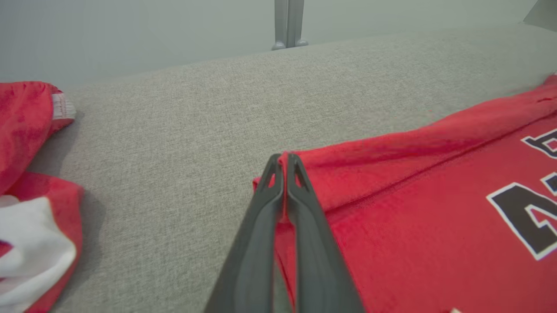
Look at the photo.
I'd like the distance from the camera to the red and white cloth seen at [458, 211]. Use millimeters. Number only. 133
